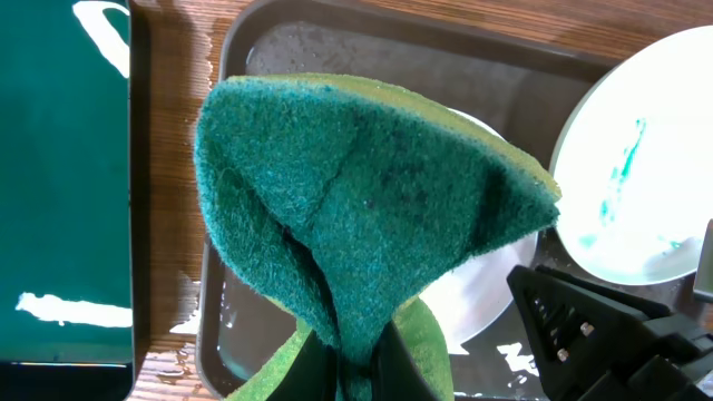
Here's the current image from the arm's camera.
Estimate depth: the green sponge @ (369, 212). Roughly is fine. ~0.07 meters
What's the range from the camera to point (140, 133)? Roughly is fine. ~0.24 meters
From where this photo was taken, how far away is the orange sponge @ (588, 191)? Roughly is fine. Not found
